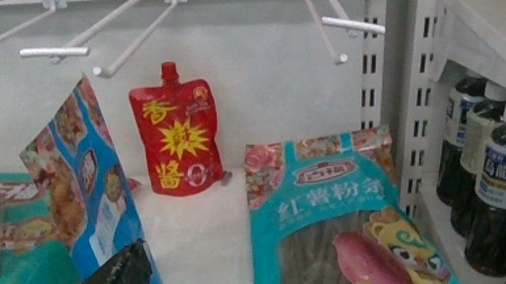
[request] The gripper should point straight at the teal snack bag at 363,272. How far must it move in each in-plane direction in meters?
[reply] 0.040 m to the right and 0.285 m down
